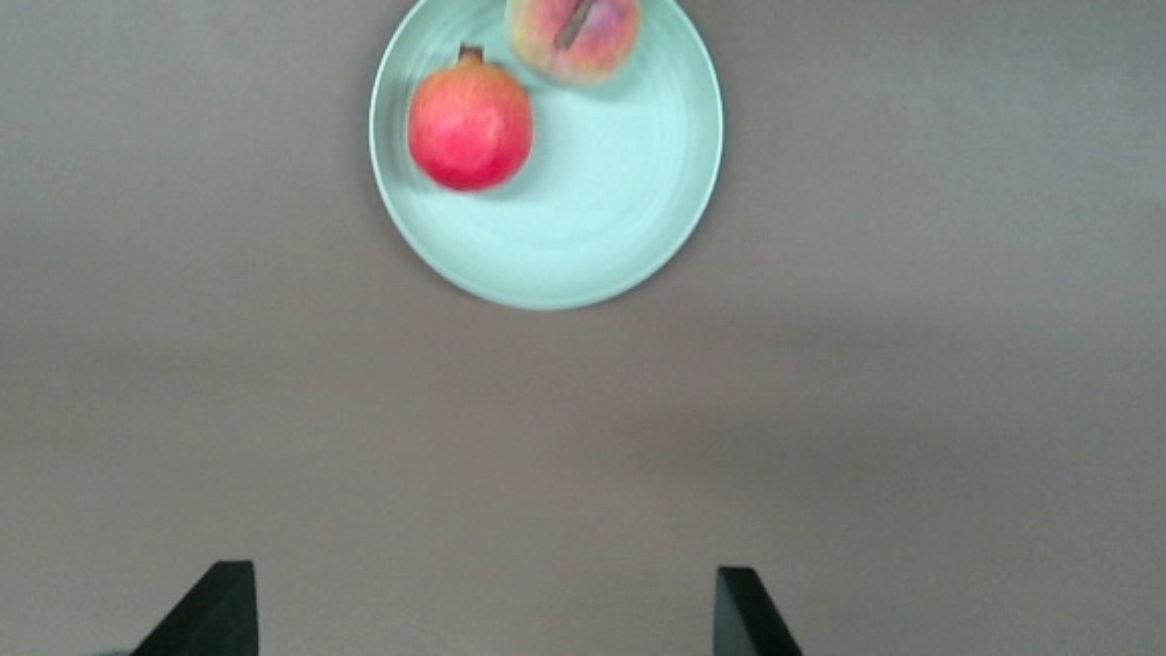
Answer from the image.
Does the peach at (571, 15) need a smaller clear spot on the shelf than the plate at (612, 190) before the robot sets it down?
yes
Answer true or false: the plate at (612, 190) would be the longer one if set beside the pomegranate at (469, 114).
true
